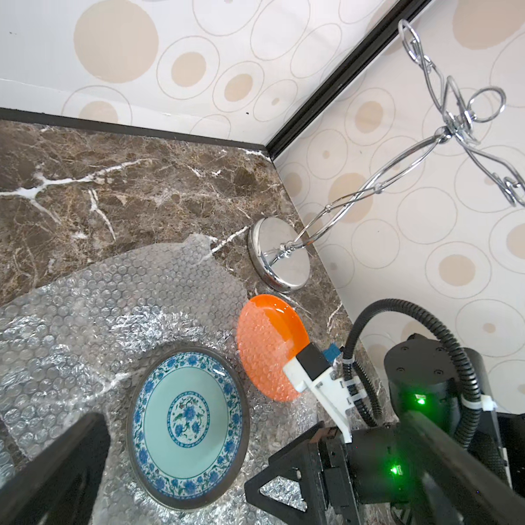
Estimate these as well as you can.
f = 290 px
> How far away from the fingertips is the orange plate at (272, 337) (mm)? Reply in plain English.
367 millimetres from the fingertips.
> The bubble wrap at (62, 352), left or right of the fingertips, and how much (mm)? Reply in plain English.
Close to 183 millimetres to the left.
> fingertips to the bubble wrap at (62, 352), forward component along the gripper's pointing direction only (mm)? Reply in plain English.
Around 158 millimetres to go.
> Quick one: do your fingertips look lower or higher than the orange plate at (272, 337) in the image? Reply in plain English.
The fingertips are lower in the image.
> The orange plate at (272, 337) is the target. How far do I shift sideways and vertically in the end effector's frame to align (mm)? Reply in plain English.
It's 36 millimetres to the right and 216 millimetres down in the gripper's frame.
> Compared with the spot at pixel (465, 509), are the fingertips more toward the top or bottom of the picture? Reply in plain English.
The fingertips are closer to the top edge than the spot at pixel (465, 509).
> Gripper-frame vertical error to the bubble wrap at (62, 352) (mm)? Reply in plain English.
The gripper's vertical error to the bubble wrap at (62, 352), expressed in its own frame, is 116 millimetres down.
